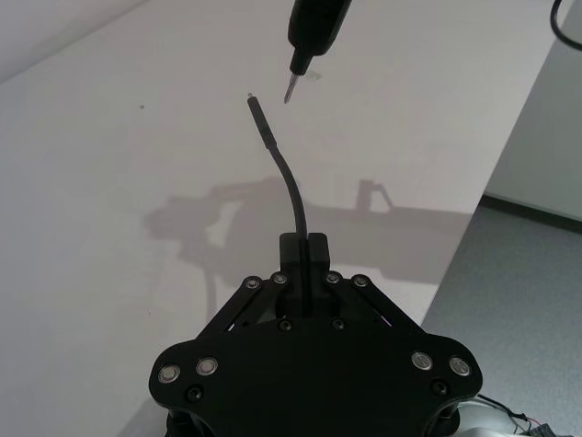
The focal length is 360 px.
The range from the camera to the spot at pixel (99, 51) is 46.7 centimeters.
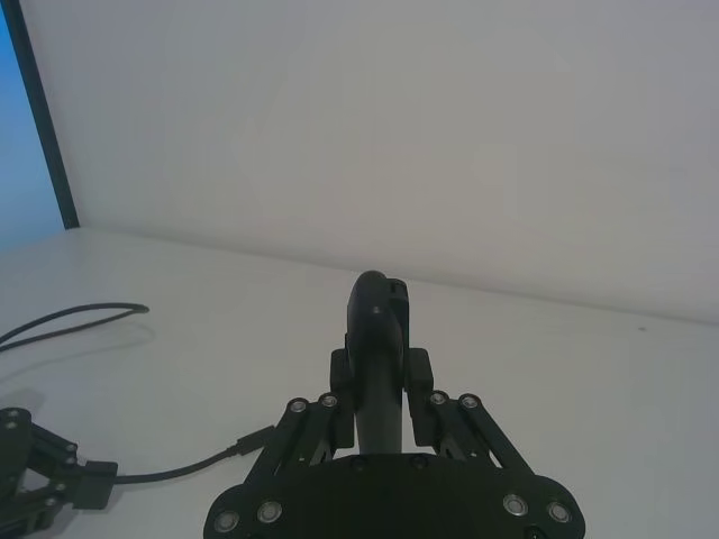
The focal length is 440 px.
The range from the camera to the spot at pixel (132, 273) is 62.5 centimeters.
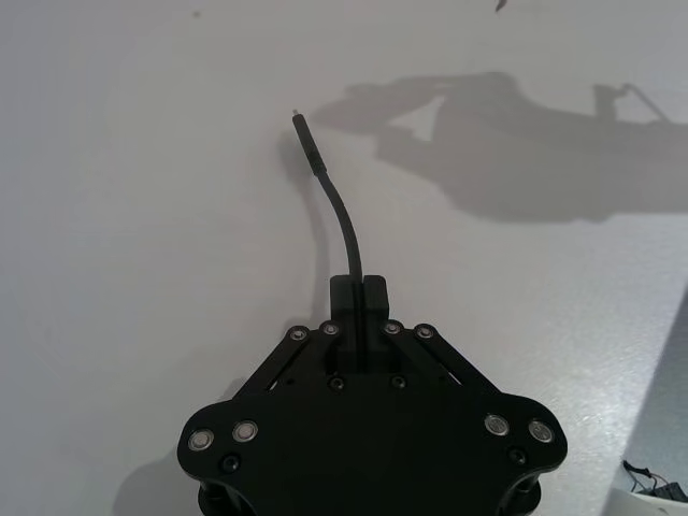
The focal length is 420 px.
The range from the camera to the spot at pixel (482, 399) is 11.1 centimeters.
